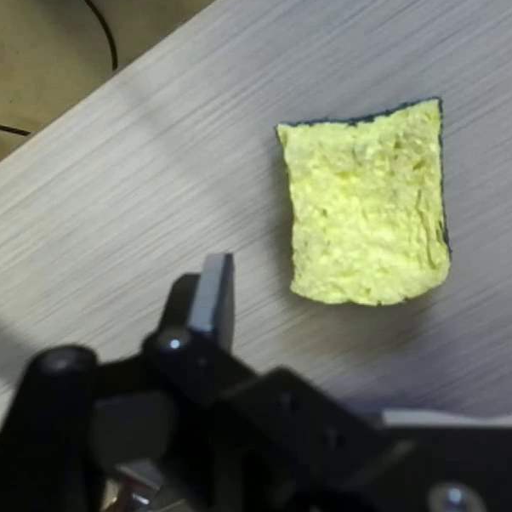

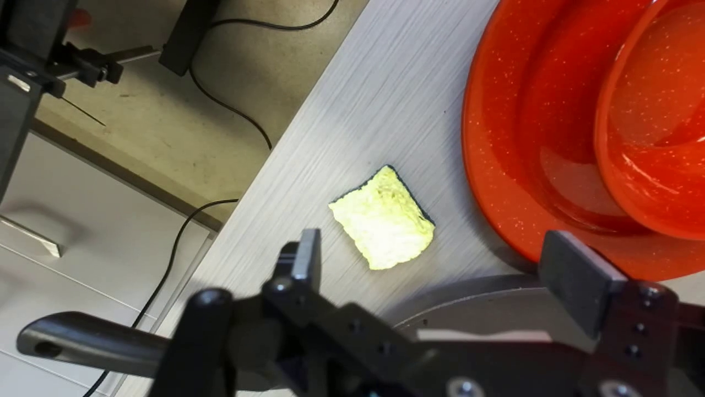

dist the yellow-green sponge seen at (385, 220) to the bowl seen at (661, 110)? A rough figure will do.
7 inches
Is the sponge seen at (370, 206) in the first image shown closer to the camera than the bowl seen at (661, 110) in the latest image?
Yes
